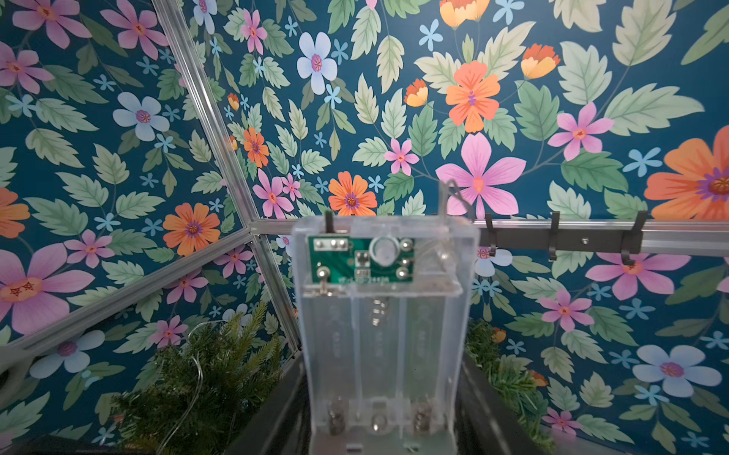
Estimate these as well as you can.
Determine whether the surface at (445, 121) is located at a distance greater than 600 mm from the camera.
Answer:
No
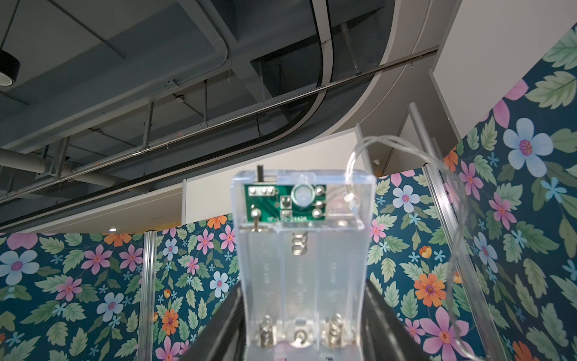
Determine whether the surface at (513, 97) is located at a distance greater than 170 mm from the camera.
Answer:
Yes
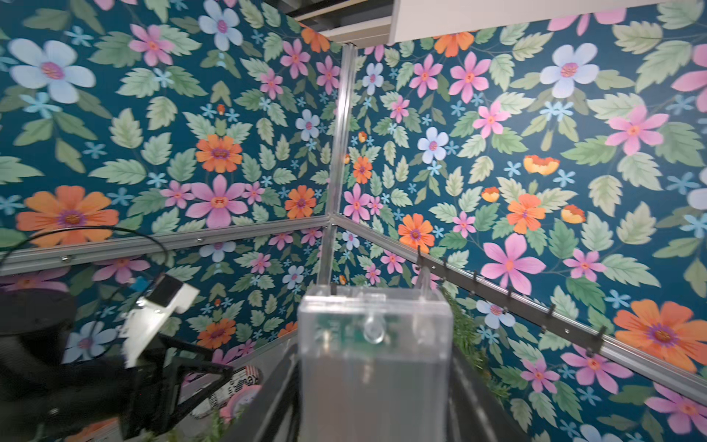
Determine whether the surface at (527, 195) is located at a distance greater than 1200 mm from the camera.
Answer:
No
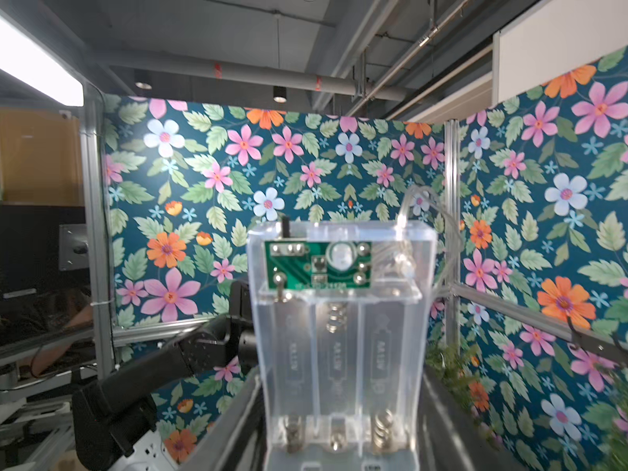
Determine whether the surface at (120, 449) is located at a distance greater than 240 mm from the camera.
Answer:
Yes
